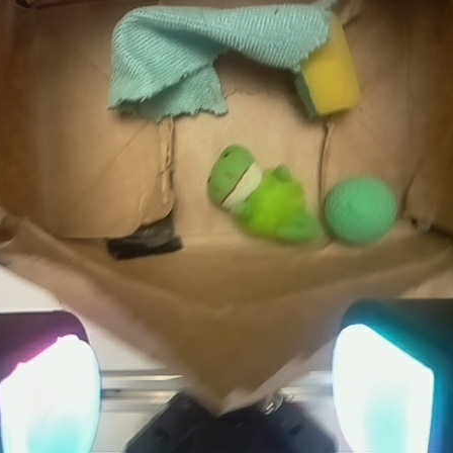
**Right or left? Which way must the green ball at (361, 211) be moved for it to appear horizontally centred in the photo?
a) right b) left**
b

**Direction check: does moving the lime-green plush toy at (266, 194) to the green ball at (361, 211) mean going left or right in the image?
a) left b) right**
b

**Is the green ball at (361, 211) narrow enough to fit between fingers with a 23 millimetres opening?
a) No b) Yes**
a

